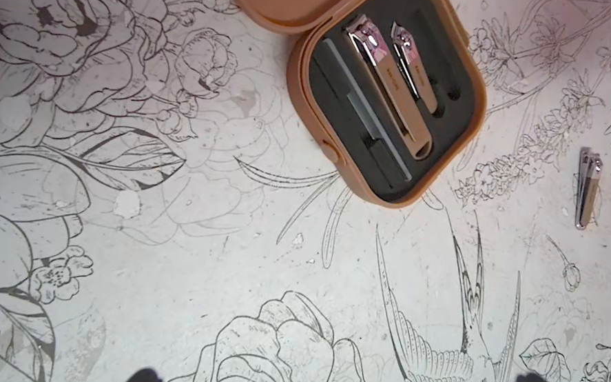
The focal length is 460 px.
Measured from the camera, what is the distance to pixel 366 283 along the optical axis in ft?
0.910

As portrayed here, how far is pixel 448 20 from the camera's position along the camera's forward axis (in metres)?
0.265

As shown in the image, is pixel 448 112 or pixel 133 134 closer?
pixel 133 134

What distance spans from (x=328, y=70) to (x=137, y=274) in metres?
0.131

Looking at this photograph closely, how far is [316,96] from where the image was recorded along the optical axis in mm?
239

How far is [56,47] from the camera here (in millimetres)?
203

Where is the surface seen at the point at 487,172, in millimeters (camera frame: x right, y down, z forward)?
(124, -12, 307)

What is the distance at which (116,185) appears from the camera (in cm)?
21.9

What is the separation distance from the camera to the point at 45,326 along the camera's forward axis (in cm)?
21.5

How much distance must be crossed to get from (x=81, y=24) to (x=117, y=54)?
18 mm

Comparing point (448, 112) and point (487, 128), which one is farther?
point (487, 128)

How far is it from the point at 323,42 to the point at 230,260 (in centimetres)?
11.6

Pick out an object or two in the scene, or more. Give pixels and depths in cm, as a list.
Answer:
- file [356, 91]: 24.6 cm

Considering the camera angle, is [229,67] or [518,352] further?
[518,352]

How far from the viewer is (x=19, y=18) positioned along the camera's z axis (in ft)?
0.645

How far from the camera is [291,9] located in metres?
0.240

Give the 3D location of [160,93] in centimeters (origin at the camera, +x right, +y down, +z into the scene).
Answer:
(-6.7, -4.4, 22.1)
